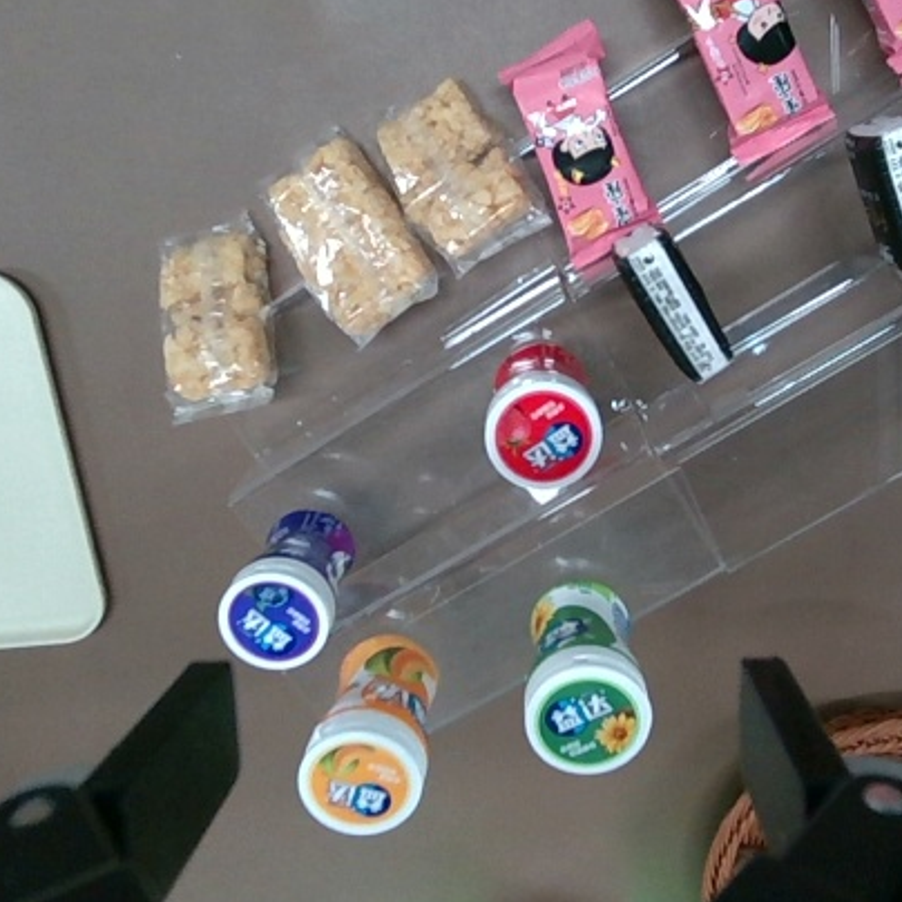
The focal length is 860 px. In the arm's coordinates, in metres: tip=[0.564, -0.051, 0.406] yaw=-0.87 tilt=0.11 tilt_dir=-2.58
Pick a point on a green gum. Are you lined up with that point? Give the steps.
Green gum: pixel (588, 704)
Spot straight below the gripper: (547, 304)
Error right in the image ≈ 0.020 m
Error up in the image ≈ -0.137 m
Image right, in the arm's axes = (cos(yaw), sin(yaw)) = (cos(-0.87), sin(-0.87)) = (0.645, -0.764)
Image up, in the arm's axes = (-sin(yaw), cos(yaw)) = (0.764, 0.645)
Move = error right × image right + error up × image up = 0.020 × (0.645, -0.764) + (-0.137) × (0.764, 0.645) = (-0.092, -0.104) m
Goal = tip + move = (0.564, -0.051) + (-0.092, -0.104) = (0.472, -0.155) m
Distance to move = √((-0.092)² + (-0.104)²) = 0.139 m
Lined up (within 0.02 m)? 0.139 ≥ 0.02, so no
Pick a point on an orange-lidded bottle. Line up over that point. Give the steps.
Orange-lidded bottle: pixel (362, 769)
Spot straight below the gripper: (547, 304)
Error right in the image ≈ -0.077 m
Error up in the image ≈ -0.166 m
Image right, in the arm's axes = (cos(yaw), sin(yaw)) = (cos(-0.87), sin(-0.87)) = (0.645, -0.764)
Image up, in the arm's axes = (-sin(yaw), cos(yaw)) = (0.764, 0.645)
Move = error right × image right + error up × image up = -0.077 × (0.645, -0.764) + (-0.166) × (0.764, 0.645) = (-0.176, -0.048) m
Goal = tip + move = (0.564, -0.051) + (-0.176, -0.048) = (0.388, -0.099) m
Distance to move = √((-0.176)² + (-0.048)²) = 0.182 m
Lined up already (within 0.02 m)? 0.182 ≥ 0.02, so no
